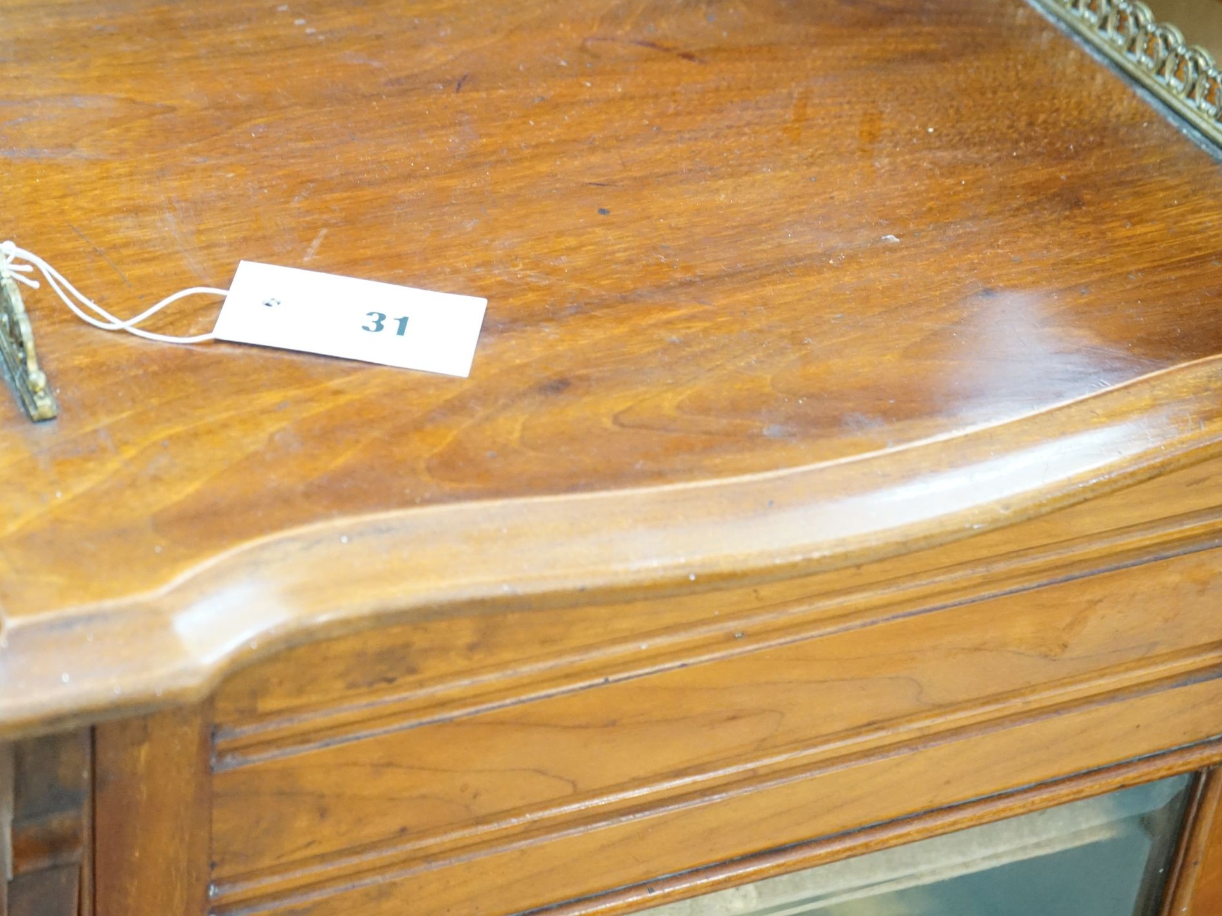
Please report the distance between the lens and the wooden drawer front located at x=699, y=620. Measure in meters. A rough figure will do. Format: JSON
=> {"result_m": 0.80}
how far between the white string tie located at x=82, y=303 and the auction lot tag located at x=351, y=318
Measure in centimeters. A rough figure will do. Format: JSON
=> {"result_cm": 7}
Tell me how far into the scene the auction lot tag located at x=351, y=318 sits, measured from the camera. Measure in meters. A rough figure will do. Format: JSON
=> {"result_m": 0.82}
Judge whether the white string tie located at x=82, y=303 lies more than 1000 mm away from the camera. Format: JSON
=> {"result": false}
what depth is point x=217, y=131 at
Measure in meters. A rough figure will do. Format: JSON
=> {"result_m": 0.90}
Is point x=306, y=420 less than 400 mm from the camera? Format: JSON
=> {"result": false}
